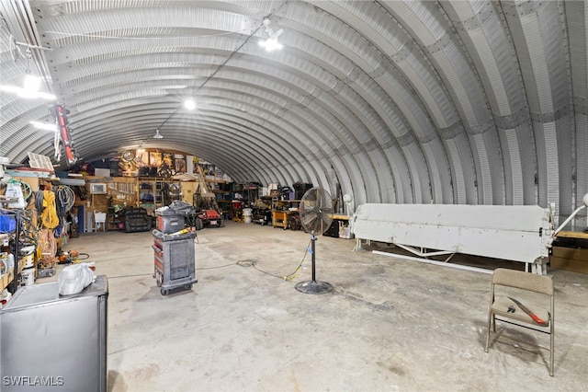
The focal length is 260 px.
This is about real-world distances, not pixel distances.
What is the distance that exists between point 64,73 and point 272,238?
664 centimetres

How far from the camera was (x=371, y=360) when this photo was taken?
94.0 inches

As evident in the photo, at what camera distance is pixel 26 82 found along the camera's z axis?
3.67 metres

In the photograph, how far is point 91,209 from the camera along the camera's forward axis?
1179cm

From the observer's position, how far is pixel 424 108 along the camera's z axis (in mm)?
5992

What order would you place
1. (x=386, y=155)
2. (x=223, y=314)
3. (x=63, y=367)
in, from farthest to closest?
(x=386, y=155)
(x=223, y=314)
(x=63, y=367)

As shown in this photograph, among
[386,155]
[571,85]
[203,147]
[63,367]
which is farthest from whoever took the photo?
[203,147]

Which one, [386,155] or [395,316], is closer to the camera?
[395,316]

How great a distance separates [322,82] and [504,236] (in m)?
4.73

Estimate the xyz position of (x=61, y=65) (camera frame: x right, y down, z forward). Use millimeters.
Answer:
(-4090, -2283, 4578)

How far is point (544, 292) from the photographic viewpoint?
7.59ft

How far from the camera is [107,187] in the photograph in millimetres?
12258

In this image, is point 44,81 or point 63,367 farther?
point 44,81

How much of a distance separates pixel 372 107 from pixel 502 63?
8.25 feet

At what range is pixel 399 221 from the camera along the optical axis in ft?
20.6

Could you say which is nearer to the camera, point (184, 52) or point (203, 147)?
point (184, 52)

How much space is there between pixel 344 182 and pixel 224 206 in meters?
9.31

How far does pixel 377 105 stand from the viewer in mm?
6156

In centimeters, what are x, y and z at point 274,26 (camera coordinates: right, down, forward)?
(-33, -287, 441)

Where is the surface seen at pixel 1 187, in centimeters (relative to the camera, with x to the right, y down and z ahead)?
(-506, -15, 450)

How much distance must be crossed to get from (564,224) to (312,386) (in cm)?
524

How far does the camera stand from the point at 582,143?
473cm

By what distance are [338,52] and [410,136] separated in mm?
2909
